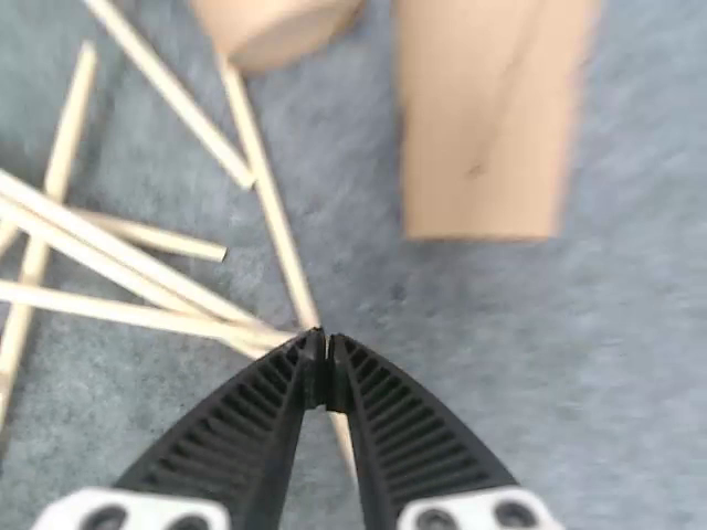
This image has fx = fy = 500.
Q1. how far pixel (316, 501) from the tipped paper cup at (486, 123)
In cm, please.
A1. The segment joining pixel (316, 501) and the tipped paper cup at (486, 123) has a length of 15.5cm.

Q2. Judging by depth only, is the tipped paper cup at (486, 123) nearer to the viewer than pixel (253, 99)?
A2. Yes.

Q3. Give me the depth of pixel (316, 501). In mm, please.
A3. The camera sees pixel (316, 501) at a depth of 197mm.

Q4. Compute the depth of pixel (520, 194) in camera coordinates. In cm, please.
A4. Pixel (520, 194) is at a depth of 16.6cm.

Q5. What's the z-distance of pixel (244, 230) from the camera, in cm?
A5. The distance between the lens and pixel (244, 230) is 19.8cm.

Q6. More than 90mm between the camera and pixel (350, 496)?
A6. Yes.

